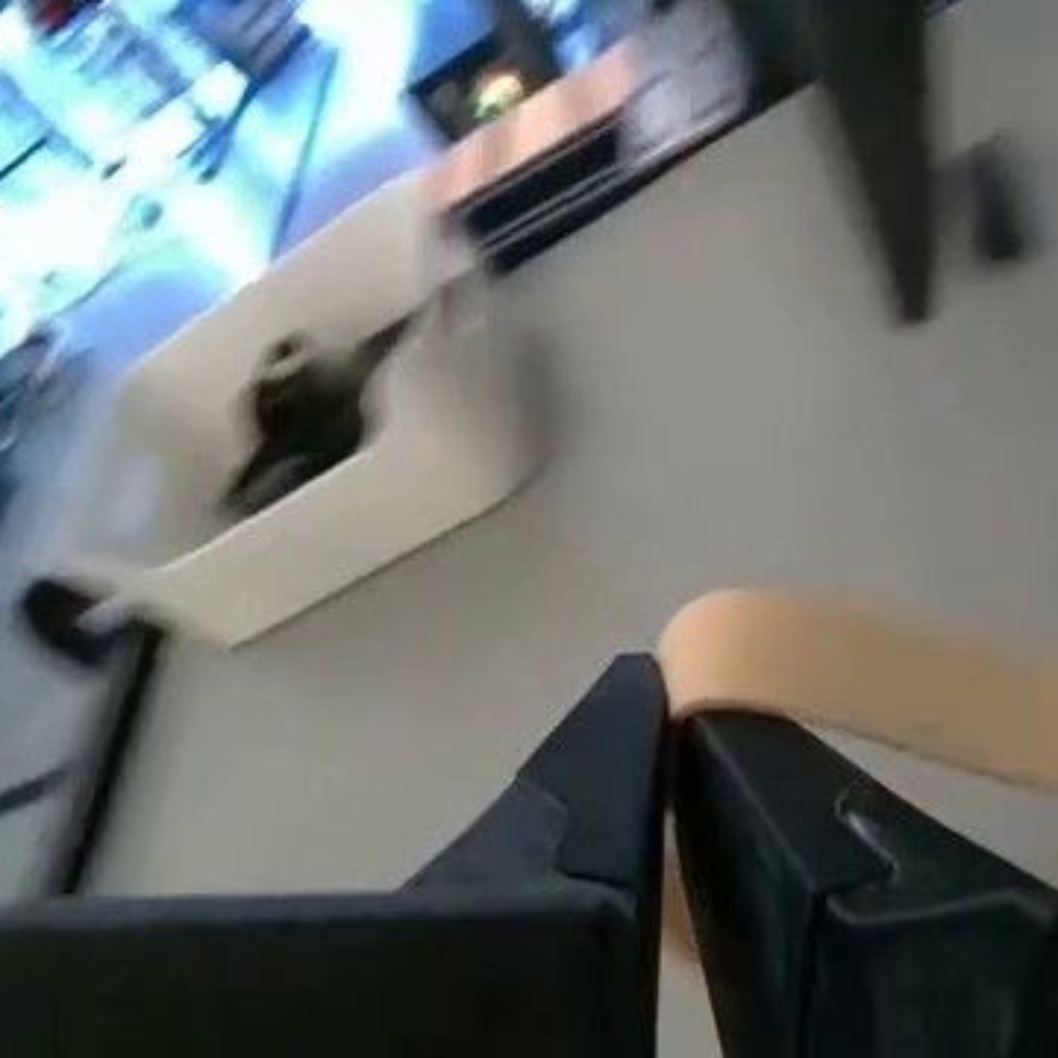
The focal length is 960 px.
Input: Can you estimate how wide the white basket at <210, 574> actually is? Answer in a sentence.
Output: The white basket at <210, 574> measures 0.194 m across.
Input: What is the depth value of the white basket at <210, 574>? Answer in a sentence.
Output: From where the picture was taken, the white basket at <210, 574> is about 0.377 m away.
